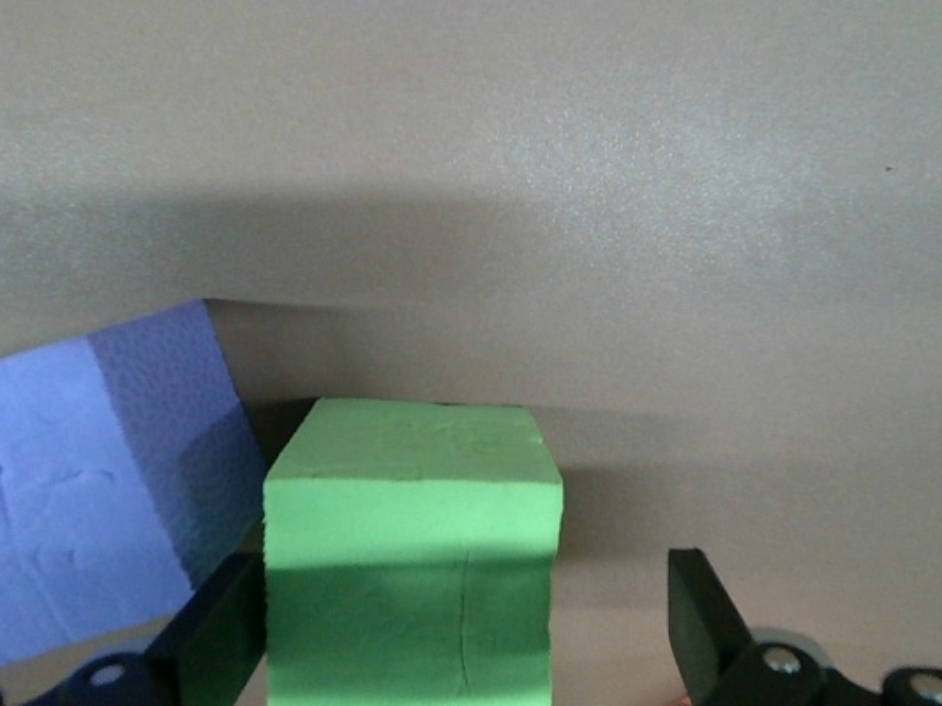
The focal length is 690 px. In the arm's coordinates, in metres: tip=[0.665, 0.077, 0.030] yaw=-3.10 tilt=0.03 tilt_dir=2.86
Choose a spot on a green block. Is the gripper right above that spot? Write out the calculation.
Green block: pixel (413, 585)
Going straight down, the gripper lands at: (468, 562)
Error right in the image ≈ -0.010 m
Error up in the image ≈ 0.008 m, ignoring height (the point only appears below the landing spot because of the viewpoint)
Image right, in the arm's axes = (cos(yaw), sin(yaw)) = (cos(-3.10), sin(-3.10)) = (-0.999, -0.042)
Image up, in the arm's axes = (-sin(yaw), cos(yaw)) = (0.042, -0.999)
Move = error right × image right + error up × image up = -0.010 × (-0.999, -0.042) + 0.008 × (0.042, -0.999) = (0.010, -0.008) m
New position = tip + move = (0.665, 0.077) + (0.010, -0.008) = (0.675, 0.069) m
Distance to move = √(0.010² + (-0.008)²) = 0.013 m
Lined up (within 0.02 m)? 0.013 < 0.02, so yes
